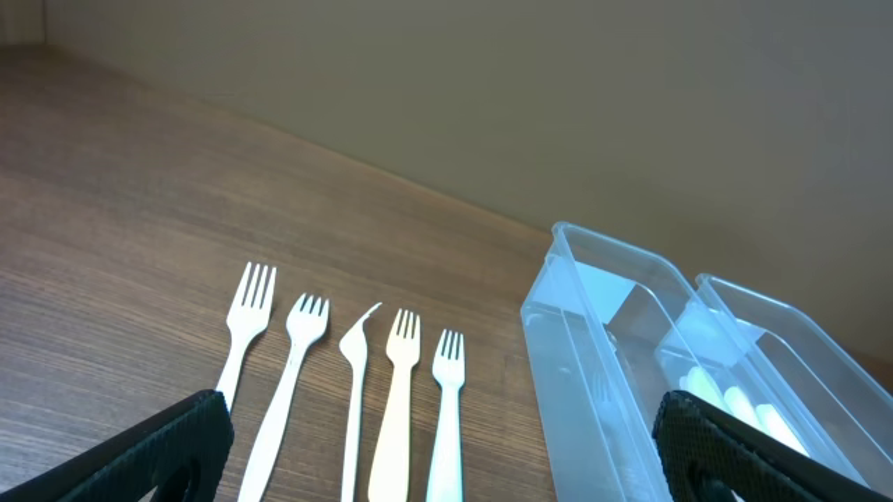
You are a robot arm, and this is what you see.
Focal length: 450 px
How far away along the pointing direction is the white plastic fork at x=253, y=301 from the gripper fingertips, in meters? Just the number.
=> 0.212
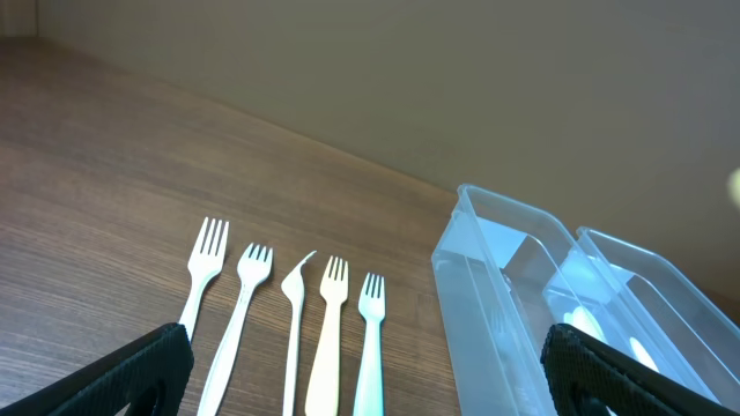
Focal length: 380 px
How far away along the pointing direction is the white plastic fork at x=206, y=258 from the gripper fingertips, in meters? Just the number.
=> 0.200
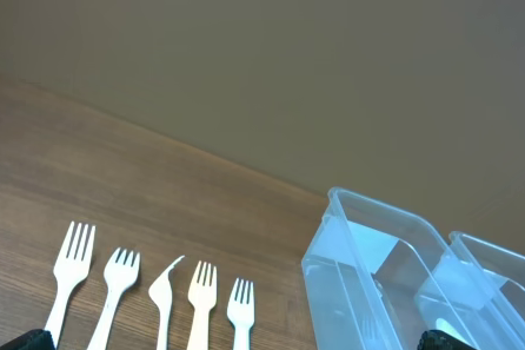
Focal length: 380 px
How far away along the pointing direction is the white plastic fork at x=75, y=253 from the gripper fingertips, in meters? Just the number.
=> 0.214
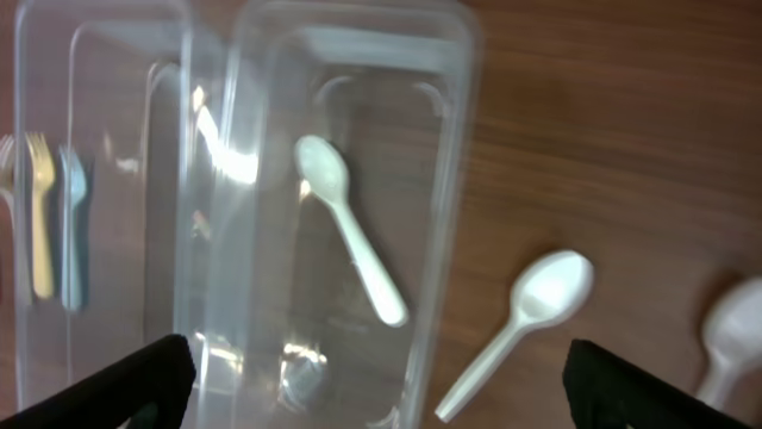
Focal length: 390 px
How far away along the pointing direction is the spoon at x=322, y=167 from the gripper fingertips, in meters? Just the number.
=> 0.209
